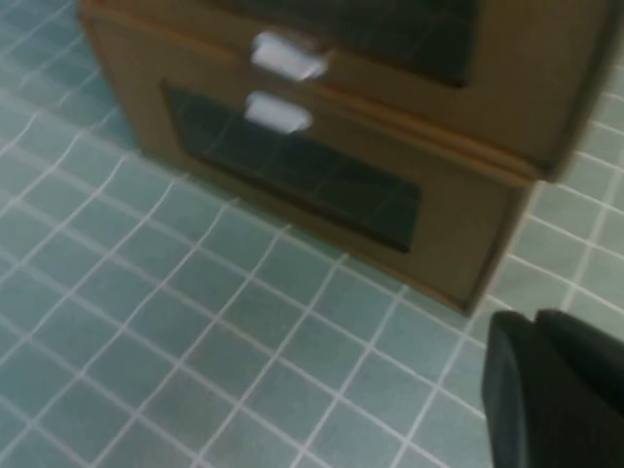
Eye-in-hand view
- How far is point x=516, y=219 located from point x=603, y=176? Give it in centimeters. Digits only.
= 22.1
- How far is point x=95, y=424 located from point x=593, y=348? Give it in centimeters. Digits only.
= 34.9
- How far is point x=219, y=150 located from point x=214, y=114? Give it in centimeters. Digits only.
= 4.0
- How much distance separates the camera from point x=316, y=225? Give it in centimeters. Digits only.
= 44.2
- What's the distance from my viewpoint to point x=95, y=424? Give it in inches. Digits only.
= 14.8
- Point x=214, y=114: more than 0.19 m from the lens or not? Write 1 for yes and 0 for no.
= 1
